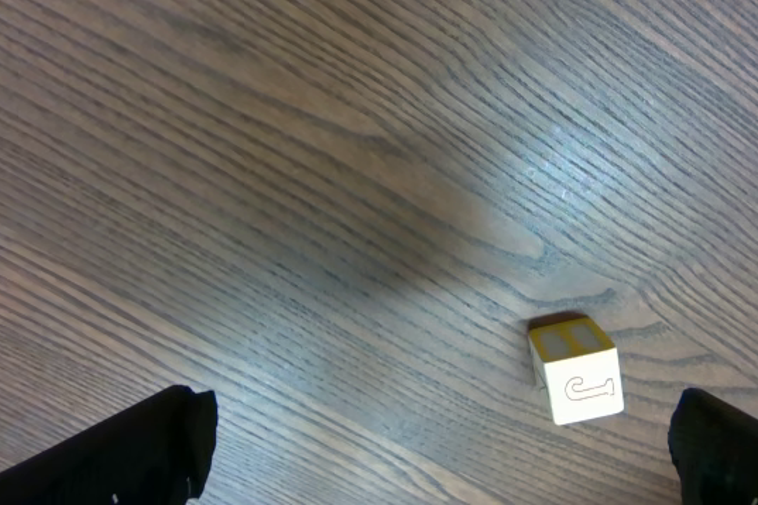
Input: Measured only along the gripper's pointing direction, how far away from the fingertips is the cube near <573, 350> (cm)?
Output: Roughly 7.8 cm.
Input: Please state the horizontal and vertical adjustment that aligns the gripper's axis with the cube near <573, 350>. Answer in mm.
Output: Move the gripper 60 mm to the right and 45 mm down.
